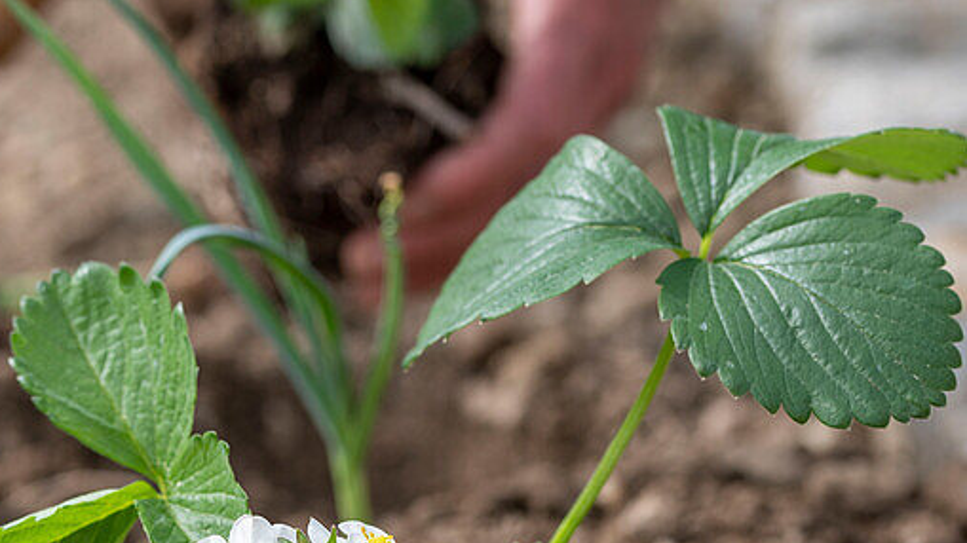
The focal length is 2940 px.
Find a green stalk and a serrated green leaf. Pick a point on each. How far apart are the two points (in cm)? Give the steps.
Green stalk: pixel (559, 538), depth ≈ 53.3 cm
Serrated green leaf: pixel (821, 312), depth ≈ 51.9 cm
Difference across the image ≈ 6.0 cm
Depth difference = 53.3 − 51.9 = 1.4 cm
Distance = √(difference across the image² + depth difference²) = √(6.0² + 1.4²) = 6.2 cm
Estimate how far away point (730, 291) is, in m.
0.521
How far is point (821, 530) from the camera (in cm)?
70.4
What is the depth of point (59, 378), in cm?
52.6
